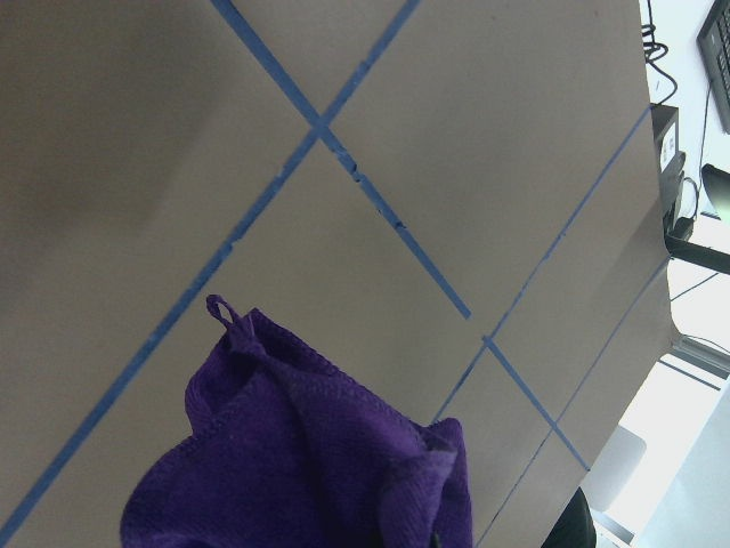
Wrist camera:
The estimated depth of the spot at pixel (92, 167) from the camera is 29 cm.
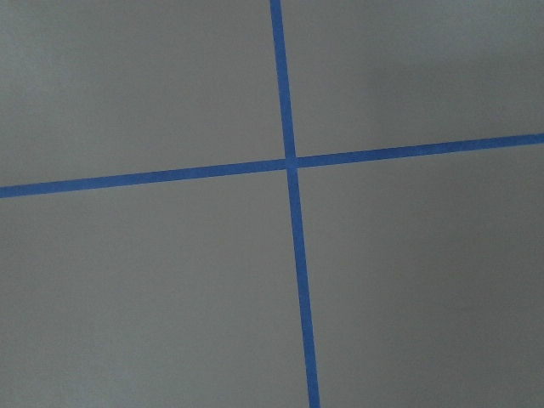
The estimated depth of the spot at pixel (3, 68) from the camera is 36 cm.
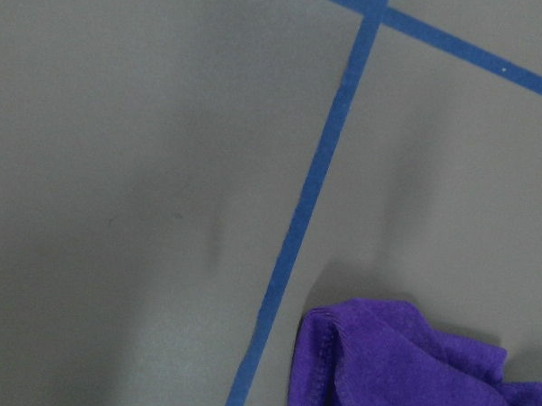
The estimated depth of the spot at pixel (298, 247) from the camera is 23 cm.
